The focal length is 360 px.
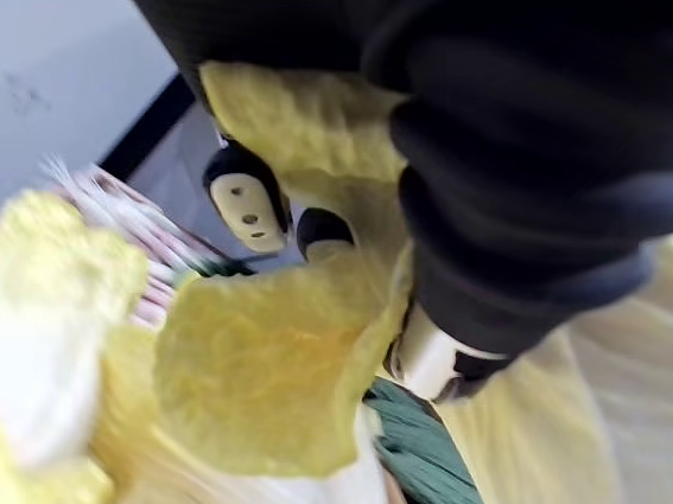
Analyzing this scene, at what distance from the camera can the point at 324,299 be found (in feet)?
0.403

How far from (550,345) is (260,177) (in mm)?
121

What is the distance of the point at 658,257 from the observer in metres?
0.130

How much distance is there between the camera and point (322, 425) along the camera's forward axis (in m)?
0.111

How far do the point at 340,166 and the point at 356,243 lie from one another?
0.033 meters

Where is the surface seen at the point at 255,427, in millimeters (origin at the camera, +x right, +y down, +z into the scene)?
(-27, 58, 115)

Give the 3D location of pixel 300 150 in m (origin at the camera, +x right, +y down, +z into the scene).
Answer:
(-0.008, -0.024, 0.087)

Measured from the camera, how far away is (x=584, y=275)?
0.195 ft

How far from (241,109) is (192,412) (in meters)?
0.099

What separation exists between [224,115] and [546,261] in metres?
0.074

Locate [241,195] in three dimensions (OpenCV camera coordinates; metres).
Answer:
(-0.026, -0.016, 0.101)

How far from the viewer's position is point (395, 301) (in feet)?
0.337

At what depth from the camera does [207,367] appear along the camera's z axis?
124 millimetres

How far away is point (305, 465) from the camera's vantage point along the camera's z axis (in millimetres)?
110

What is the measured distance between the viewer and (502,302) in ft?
0.215

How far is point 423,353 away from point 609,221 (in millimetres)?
56

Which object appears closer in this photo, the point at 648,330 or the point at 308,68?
the point at 308,68

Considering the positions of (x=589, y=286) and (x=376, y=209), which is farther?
(x=376, y=209)

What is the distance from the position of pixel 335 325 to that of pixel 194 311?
5.3 centimetres

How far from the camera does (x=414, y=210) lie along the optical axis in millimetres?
68

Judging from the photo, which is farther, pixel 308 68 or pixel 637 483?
pixel 637 483
